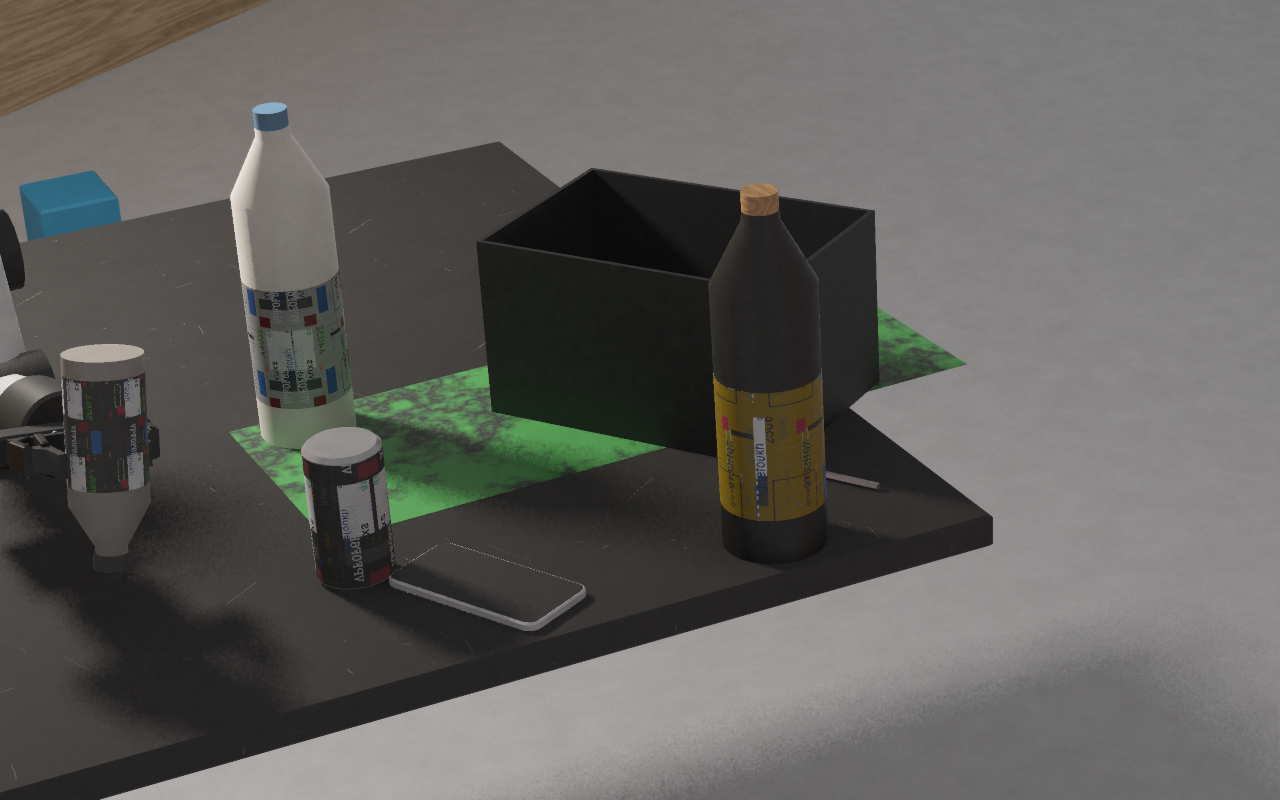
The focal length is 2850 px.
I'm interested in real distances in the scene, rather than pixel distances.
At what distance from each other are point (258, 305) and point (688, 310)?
38.7cm

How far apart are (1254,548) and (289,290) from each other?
81.88 inches

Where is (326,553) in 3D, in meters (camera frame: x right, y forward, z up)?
(-0.256, 2.323, -0.125)

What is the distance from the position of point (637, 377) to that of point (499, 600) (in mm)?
319

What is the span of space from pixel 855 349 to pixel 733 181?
311.5 cm

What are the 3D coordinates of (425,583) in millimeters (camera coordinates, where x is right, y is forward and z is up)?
(-175, 2324, -150)

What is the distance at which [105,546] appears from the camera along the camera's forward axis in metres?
2.257

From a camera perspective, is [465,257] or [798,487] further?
[465,257]

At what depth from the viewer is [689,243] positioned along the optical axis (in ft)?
8.809

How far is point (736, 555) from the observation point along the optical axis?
7.703 ft

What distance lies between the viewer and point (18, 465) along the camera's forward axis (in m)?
2.260

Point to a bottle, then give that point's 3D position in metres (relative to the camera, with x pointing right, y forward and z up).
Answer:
(291,287), at (-0.308, 2.519, 0.100)

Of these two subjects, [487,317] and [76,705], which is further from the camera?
[487,317]

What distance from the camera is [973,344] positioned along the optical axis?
16.060 feet

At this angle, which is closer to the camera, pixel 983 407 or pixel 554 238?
pixel 554 238

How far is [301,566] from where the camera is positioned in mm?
2381

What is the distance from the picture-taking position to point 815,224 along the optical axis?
8.542 ft

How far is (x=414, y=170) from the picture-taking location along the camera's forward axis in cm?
322.8
